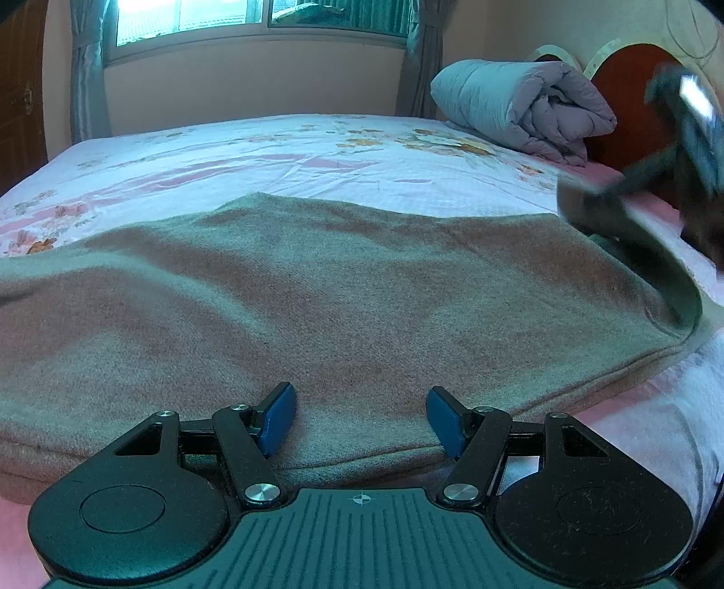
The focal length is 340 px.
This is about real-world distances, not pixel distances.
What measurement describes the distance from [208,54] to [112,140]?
0.698 m

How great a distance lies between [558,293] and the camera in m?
0.203

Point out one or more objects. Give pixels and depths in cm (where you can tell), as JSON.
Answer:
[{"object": "curtained window", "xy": [254, 17]}, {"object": "rolled grey quilt", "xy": [520, 104], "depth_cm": 71.6}, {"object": "red-brown headboard", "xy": [634, 91]}]

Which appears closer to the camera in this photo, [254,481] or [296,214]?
[254,481]

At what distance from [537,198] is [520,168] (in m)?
0.220

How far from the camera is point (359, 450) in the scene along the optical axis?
0.375 ft

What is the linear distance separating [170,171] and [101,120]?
1.361m

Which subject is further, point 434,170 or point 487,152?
point 487,152

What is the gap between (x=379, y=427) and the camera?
0.404 feet

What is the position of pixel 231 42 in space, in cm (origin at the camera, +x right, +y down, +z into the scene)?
(-58.7, -131.9, 113.1)

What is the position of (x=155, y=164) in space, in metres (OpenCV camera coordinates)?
(-0.360, -0.276, 0.487)

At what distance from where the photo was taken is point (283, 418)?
111 mm

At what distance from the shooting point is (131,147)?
69.5 centimetres

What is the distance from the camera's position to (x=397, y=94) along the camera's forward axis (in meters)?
1.541

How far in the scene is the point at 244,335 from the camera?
0.519 feet

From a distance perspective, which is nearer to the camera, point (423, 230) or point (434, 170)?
point (423, 230)

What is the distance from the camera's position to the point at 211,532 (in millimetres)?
49

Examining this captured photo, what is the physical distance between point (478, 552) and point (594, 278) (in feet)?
0.862
